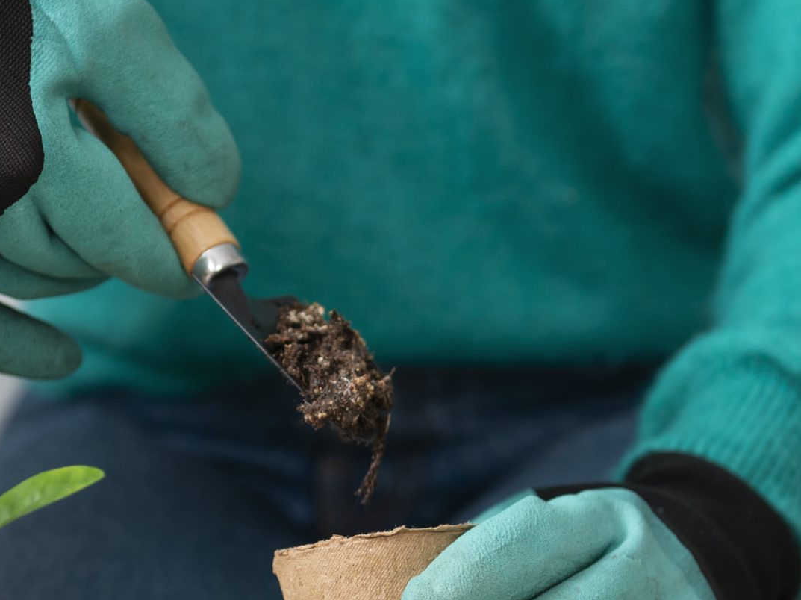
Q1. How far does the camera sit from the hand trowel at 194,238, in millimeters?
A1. 675 mm

